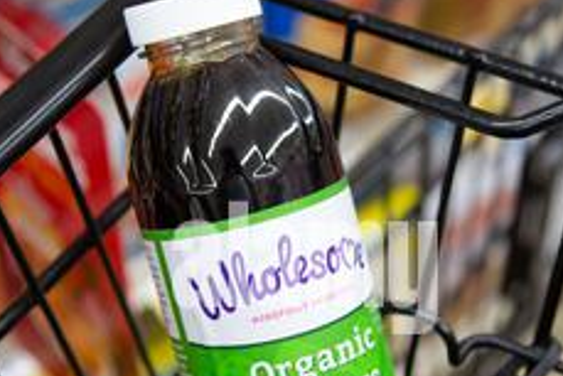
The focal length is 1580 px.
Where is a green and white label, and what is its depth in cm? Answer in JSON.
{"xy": [281, 350], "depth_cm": 47.1}
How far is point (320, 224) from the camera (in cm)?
46.8
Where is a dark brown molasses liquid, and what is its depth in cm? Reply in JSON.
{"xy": [207, 178], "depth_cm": 46.3}
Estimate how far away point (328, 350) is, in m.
0.477
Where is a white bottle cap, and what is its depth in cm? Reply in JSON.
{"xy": [192, 11], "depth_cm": 46.1}
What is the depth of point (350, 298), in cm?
48.2
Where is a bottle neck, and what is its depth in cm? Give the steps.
Pixel: (202, 47)
Opposite edges: (151, 62), (256, 30)
Size in pixels = sqrt((256 - 151)^2 + (62 - 30)^2) = 110 px
Actual size ≈ 3.4 cm
Depth = focal length * actual size / size in pixels = 1580 * 3.4 / 110 = 48.8 cm
